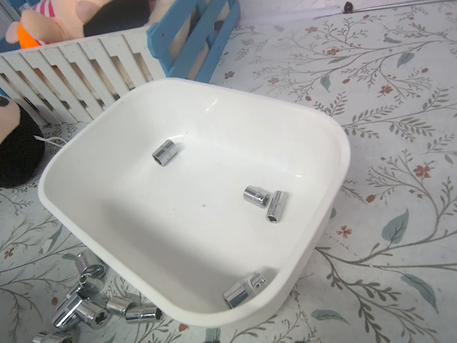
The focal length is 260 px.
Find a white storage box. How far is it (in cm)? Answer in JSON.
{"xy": [343, 149], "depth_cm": 17.0}
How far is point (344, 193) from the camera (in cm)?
23.2
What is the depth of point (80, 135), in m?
0.26
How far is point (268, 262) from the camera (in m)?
0.21
